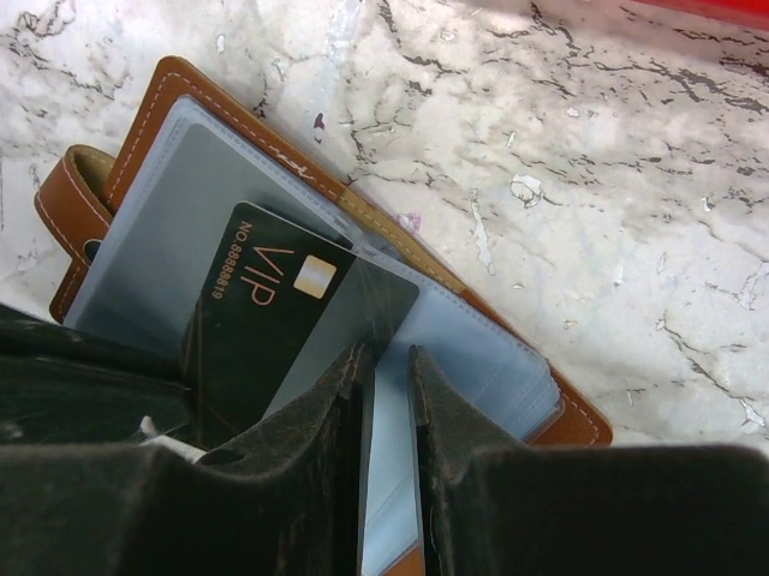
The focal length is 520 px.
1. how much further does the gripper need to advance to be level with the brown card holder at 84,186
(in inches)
1.5 in along the approach axis.
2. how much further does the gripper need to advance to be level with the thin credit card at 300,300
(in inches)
0.4 in along the approach axis.
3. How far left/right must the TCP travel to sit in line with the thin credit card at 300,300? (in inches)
1.0 in left, approximately.
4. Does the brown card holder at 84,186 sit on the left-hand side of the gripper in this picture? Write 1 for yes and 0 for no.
1
